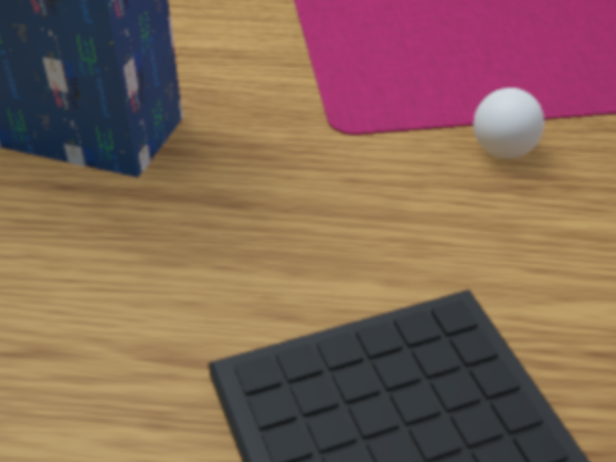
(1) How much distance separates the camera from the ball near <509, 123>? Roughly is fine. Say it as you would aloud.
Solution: Forty-eight centimetres
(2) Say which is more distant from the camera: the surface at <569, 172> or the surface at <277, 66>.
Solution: The surface at <277, 66>
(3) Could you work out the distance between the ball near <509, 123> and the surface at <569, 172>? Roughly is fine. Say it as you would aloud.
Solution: Five centimetres
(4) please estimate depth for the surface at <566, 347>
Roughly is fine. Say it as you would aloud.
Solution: Forty centimetres
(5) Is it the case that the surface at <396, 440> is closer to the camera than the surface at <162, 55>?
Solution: Yes
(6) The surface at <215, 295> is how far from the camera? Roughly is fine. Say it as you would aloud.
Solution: Forty-three centimetres
